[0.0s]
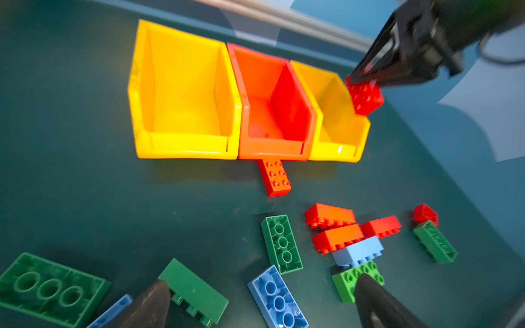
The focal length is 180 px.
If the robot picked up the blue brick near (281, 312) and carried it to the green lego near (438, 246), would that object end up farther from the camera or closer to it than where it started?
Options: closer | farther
farther
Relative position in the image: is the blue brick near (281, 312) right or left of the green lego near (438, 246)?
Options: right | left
left
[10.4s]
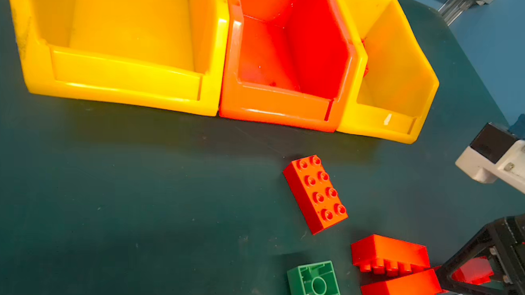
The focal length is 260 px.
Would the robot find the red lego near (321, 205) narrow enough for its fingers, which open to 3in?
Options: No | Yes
Yes
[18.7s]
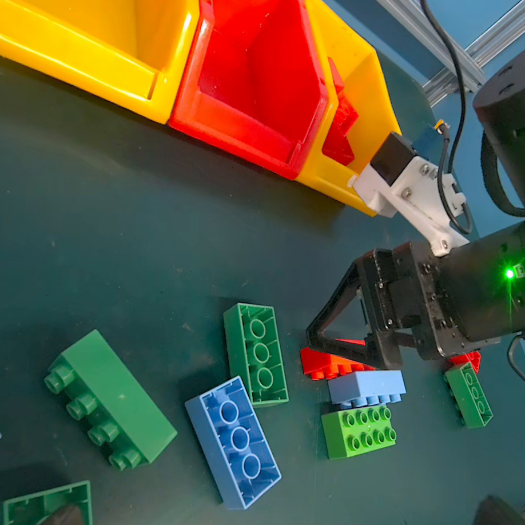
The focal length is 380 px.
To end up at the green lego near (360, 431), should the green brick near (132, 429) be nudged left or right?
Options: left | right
right
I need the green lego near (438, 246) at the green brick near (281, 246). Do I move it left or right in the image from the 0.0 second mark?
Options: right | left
left
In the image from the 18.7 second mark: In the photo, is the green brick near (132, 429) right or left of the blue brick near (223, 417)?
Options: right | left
left
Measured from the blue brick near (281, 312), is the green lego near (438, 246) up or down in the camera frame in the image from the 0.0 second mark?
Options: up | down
up
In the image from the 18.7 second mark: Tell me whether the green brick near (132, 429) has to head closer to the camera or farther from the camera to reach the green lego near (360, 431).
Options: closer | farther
farther
